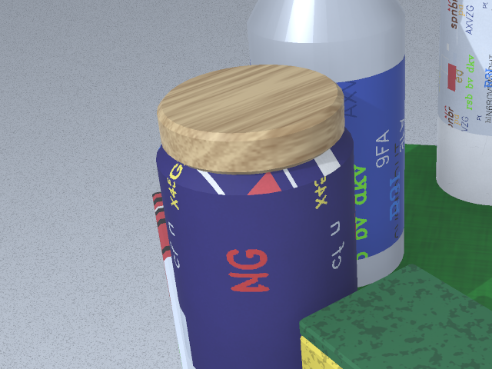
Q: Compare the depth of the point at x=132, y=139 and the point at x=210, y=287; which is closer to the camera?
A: The point at x=210, y=287 is nearer.
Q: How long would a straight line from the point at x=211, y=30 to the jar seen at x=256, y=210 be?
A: Approximately 265.7 cm.
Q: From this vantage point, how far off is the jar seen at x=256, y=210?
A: It's about 26.2 cm away.
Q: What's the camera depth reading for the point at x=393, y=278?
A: Looks like 29.9 cm.
